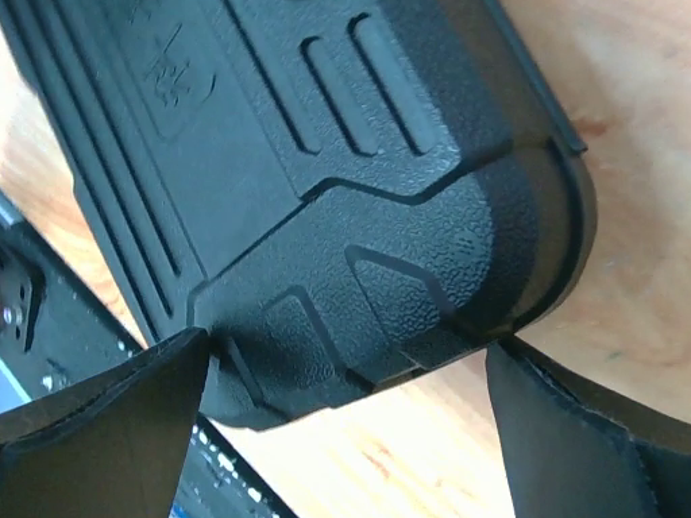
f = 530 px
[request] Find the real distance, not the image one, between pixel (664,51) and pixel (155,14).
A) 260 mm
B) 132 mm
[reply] B) 132 mm
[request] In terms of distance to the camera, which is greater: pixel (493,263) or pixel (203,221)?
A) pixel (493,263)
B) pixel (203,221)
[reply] B) pixel (203,221)
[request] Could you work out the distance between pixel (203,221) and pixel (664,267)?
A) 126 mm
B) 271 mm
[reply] A) 126 mm
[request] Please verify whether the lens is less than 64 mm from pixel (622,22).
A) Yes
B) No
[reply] B) No
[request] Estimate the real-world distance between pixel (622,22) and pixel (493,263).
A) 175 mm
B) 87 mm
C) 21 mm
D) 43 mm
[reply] B) 87 mm
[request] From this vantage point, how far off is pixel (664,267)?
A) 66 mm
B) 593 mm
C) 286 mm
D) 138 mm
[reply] D) 138 mm
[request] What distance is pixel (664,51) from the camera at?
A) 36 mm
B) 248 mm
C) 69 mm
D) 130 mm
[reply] D) 130 mm
